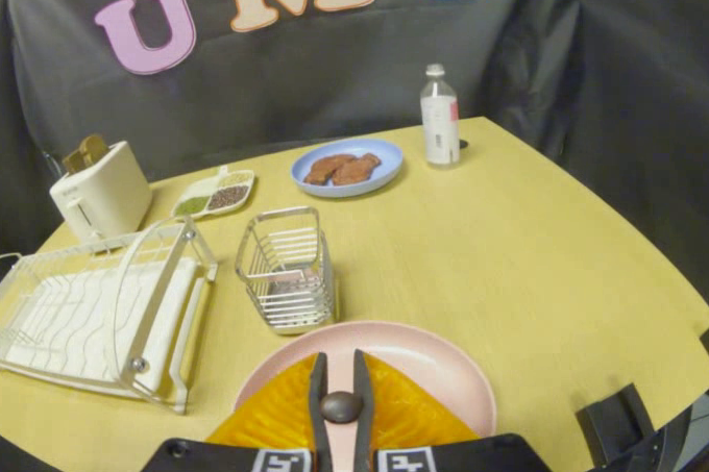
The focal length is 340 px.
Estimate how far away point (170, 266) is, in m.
0.322
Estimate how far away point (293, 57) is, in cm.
72.5
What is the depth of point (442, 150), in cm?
52.8
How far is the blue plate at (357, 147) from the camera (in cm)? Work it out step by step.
Actual size ≈ 19.9 cm
Opposite edges: (294, 181), (401, 155)
Apparent size = √((401 - 294)² + (181 - 155)²) = 110 px
Distance from the camera = focal length × actual size / apparent size = 340 × 19.9 / 110 = 61.5 cm
